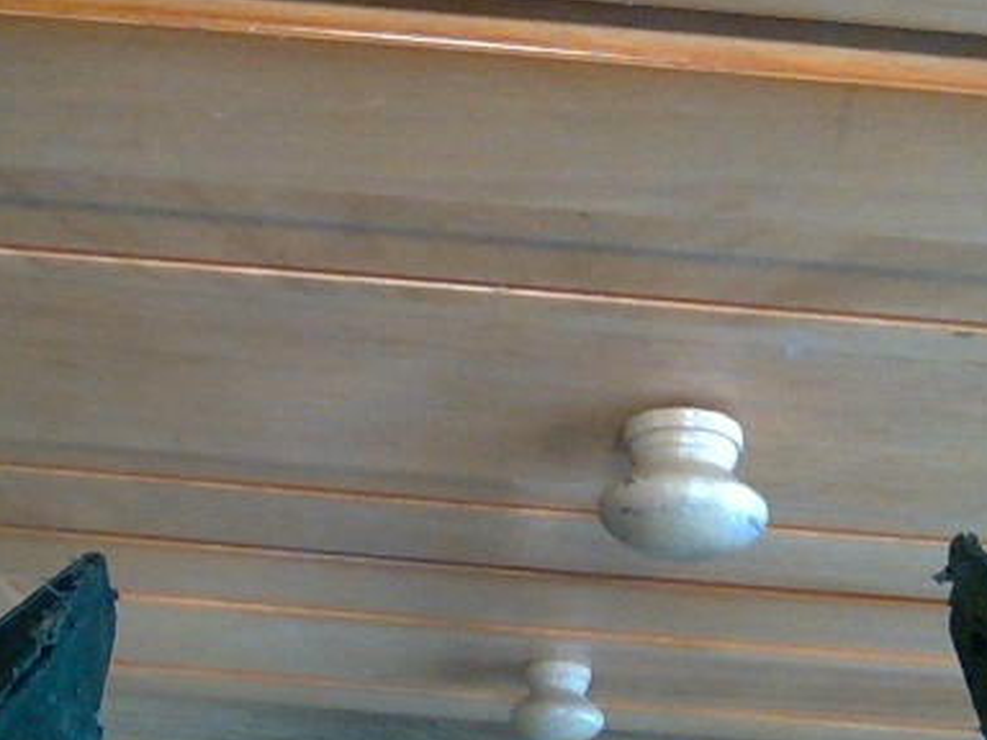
What direction, left or right, puts the gripper in line with the round pale knob at pixel (556, 713)? Reply in plain English.
Hmm, right.
how far forward must the claw go to be level with the round pale knob at pixel (556, 713)
(Unit: millimetres) No need to be exact. Reply in plain English.
About 113 mm, forward only.
Measure how far the round pale knob at pixel (556, 713) sits above or below the gripper's centerline in the wrist view. (Unit: millimetres) No need to be exact. Reply in plain English.
That's 151 mm down, gripper frame.
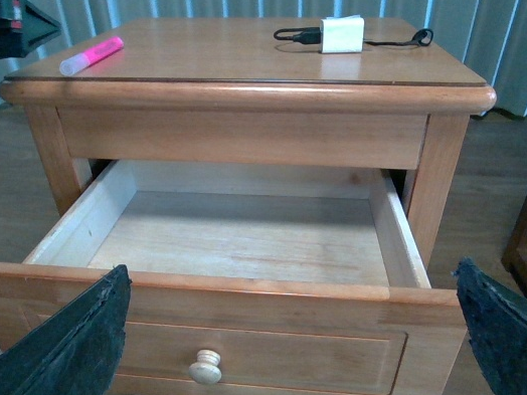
What direction, left or right, puts the gripper in line with the pink marker? Reply in plain English.
Hmm, left.
how far forward must the claw go to be level with the round pale knob
(Unit: millimetres) No need to be exact. Reply in plain English.
About 108 mm, forward only.
Measure how far the round pale knob sits above or below the gripper's centerline in the wrist view. (Unit: millimetres) No need to be exact. Reply in plain English.
That's 194 mm down, gripper frame.
